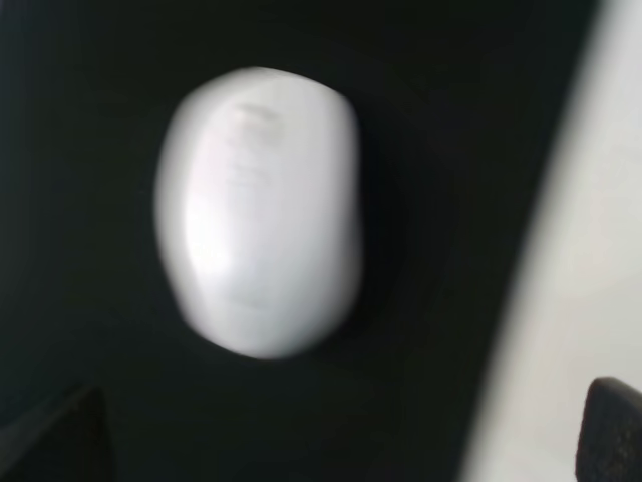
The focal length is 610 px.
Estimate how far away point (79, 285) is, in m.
0.266
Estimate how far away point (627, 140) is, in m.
0.228
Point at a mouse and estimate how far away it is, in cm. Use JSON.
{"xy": [259, 211], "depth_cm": 21.8}
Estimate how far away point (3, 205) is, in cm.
26.8
